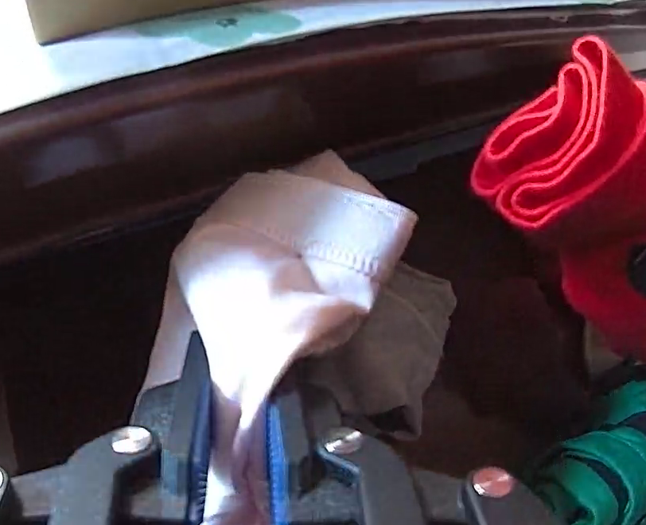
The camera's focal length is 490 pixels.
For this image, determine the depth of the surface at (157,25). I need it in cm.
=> 13.0 centimetres
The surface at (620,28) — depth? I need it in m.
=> 0.216 metres
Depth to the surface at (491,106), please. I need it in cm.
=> 18.7 centimetres
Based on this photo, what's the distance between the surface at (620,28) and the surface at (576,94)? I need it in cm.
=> 17.5 centimetres
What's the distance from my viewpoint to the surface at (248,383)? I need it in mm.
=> 92 millimetres
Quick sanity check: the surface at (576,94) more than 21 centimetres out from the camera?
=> no
